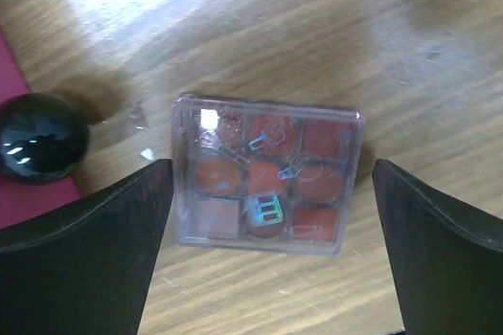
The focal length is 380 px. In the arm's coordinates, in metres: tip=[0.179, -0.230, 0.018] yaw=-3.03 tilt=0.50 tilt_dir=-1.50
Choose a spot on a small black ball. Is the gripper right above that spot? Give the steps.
Small black ball: at (35, 136)
Spot straight below the gripper: (272, 167)
Error right in the image: about -0.072 m
Error up in the image: about 0.026 m
Image right, in the arm's axes = (cos(yaw), sin(yaw)) = (cos(-3.03), sin(-3.03)) = (-0.994, -0.111)
Image up, in the arm's axes = (-sin(yaw), cos(yaw)) = (0.111, -0.994)
Move = error right * image right + error up * image up = -0.072 * (-0.994, -0.111) + 0.026 * (0.111, -0.994) = (0.074, -0.018) m
Goal = tip + move = (0.179, -0.230) + (0.074, -0.018) = (0.253, -0.248) m
Distance to move = sqrt(0.074^2 + (-0.018)^2) = 0.076 m
Lined up (within 0.02 m)? 0.076 >= 0.02, so no
